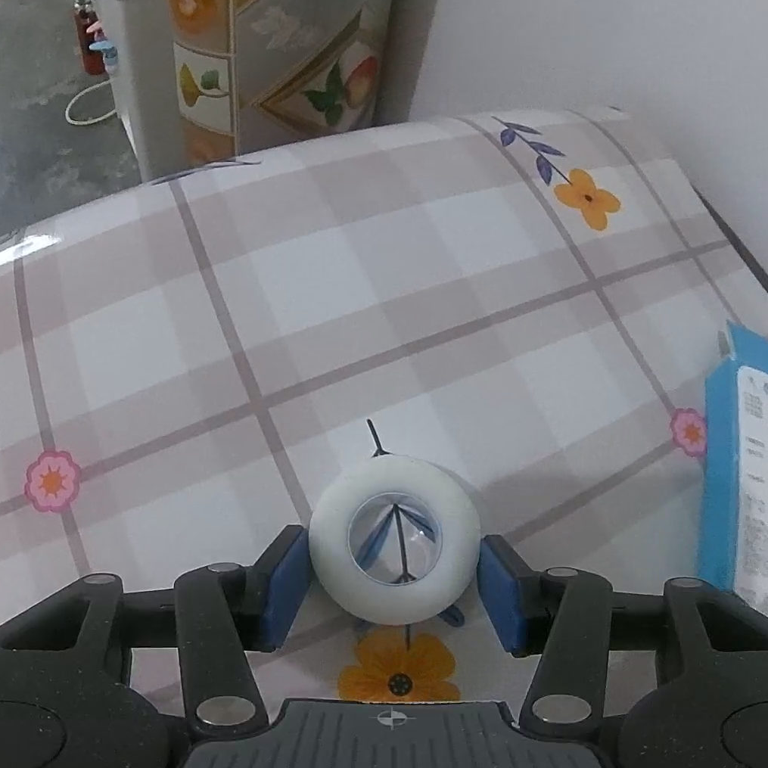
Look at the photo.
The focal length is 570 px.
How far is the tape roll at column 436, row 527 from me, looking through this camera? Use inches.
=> 5.9 inches, roughly.
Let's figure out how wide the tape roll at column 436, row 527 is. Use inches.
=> Around 1.8 inches across.
